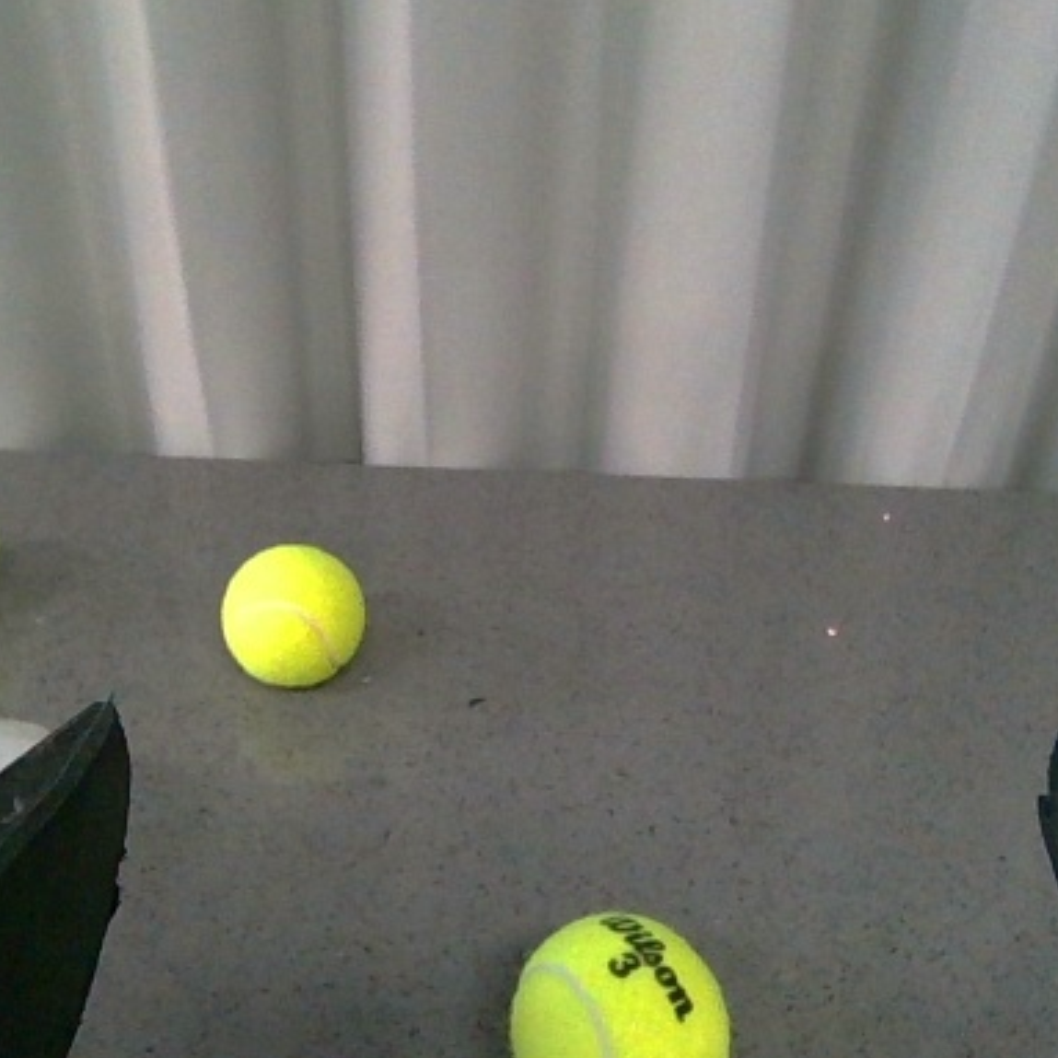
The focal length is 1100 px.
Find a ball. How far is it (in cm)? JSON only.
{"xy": [617, 1023], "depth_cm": 31.6}
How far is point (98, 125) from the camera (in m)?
0.639
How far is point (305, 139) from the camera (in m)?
0.648
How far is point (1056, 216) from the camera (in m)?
0.631
